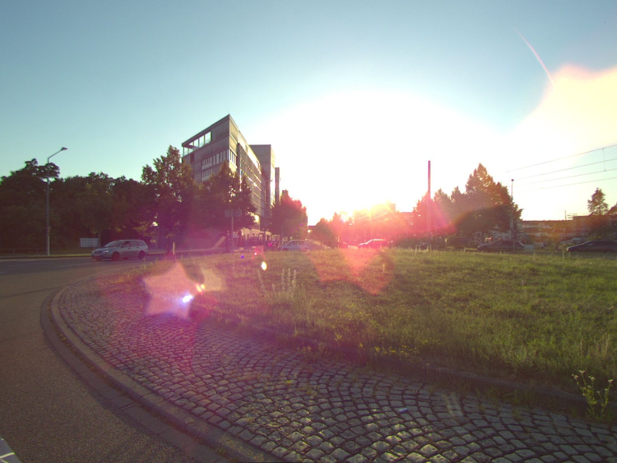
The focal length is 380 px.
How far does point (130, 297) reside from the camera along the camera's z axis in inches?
343

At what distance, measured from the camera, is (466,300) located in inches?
288

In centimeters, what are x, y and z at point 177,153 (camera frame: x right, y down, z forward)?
(-1708, -983, 4886)

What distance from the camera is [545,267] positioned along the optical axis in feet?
40.9

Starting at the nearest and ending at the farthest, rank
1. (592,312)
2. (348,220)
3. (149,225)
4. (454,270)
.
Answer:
1. (592,312)
2. (454,270)
3. (149,225)
4. (348,220)

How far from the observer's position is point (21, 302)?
8470 mm

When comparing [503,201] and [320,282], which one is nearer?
[320,282]

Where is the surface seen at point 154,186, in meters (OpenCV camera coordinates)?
(-18.64, -5.32, 45.16)

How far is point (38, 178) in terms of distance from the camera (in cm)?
6412

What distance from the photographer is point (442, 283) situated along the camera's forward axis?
9343 millimetres

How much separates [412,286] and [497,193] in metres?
67.4

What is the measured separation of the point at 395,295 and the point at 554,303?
102 inches

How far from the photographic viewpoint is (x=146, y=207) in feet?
146

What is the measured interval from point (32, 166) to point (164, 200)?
127 ft

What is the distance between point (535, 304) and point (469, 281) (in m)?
3.85

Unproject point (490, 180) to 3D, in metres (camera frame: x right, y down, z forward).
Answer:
(32.38, -8.85, 71.38)

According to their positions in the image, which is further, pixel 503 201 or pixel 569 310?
pixel 503 201

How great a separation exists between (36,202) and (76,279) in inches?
2458

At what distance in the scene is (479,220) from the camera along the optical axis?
72.4 m

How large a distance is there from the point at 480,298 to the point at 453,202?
79.3 meters

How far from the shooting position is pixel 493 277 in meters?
10.9

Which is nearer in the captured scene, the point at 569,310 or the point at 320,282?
the point at 569,310

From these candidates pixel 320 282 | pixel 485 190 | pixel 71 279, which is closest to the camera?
pixel 320 282
